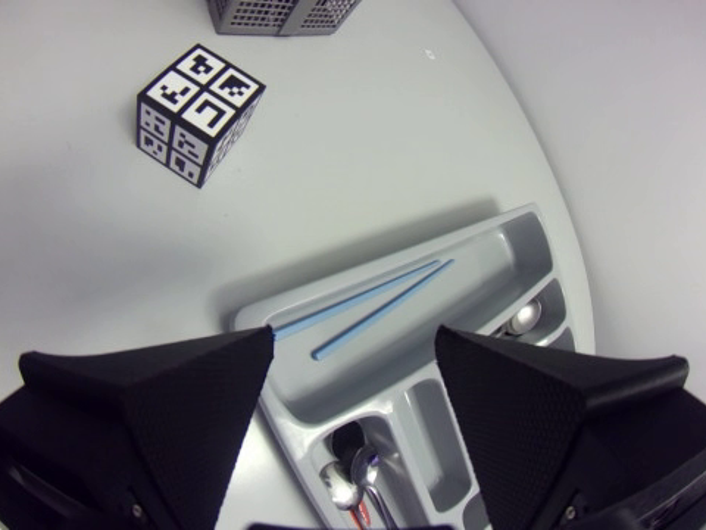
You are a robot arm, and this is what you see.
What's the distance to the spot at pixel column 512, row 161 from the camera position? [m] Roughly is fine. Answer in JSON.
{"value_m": 0.48}
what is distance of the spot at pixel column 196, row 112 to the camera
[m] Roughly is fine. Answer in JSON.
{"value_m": 0.16}
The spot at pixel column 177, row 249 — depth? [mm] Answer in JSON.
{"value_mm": 197}
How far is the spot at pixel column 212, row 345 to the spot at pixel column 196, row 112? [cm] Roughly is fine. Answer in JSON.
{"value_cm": 15}
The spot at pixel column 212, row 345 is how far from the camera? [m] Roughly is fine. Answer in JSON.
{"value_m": 0.08}
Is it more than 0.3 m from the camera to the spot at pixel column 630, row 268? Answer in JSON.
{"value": true}
